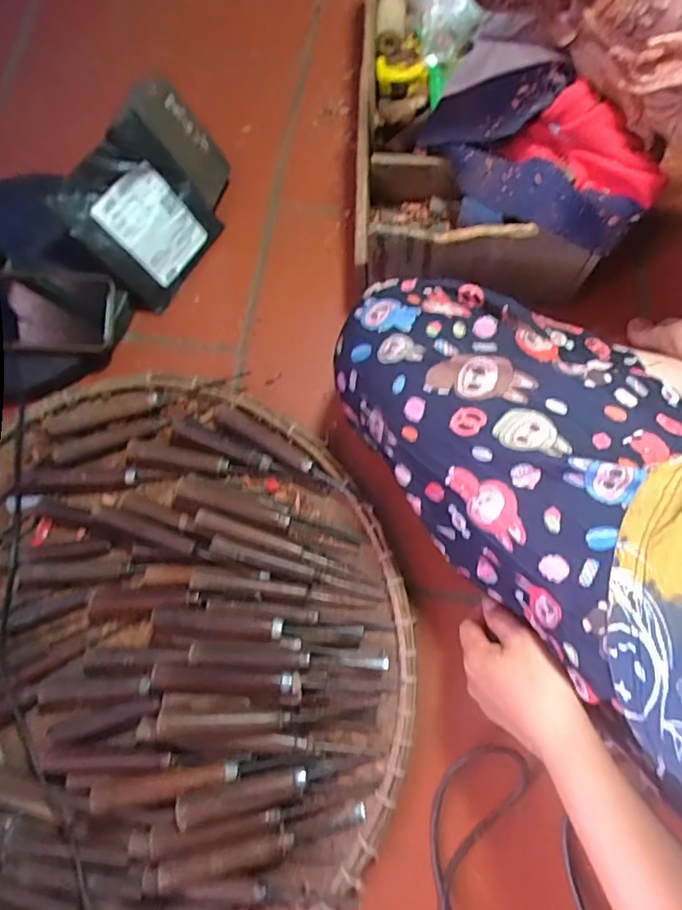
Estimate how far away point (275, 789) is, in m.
0.448
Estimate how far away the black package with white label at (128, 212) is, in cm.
57.0
